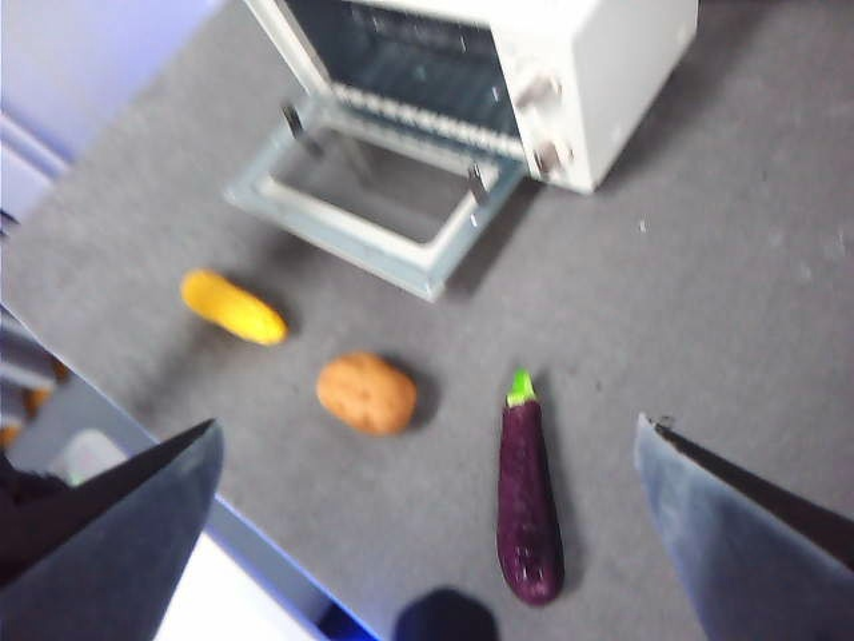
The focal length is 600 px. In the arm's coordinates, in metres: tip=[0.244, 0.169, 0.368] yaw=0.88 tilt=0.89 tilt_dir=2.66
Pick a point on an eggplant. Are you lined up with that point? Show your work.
Eggplant: at (527, 496)
Spot straight below the gripper: (552, 577)
Error right in the picture ≈ -0.014 m
Error up in the picture ≈ 0.055 m
Picture right, in the arm's axes = (cos(yaw), sin(yaw)) = (cos(0.88), sin(0.88)) = (0.637, 0.771)
Picture up, in the arm's axes = (-sin(yaw), cos(yaw)) = (-0.771, 0.637)
Move = error right * picture right + error up * picture up = -0.014 * (0.637, 0.771) + 0.055 * (-0.771, 0.637) = (-0.051, 0.024) m
New position = tip + move = (0.244, 0.169) + (-0.051, 0.024) = (0.193, 0.193) m
Distance to move = sqrt((-0.051)^2 + 0.024^2) = 0.056 m
Lined up (within 0.02 m)? 0.056 >= 0.02, so no
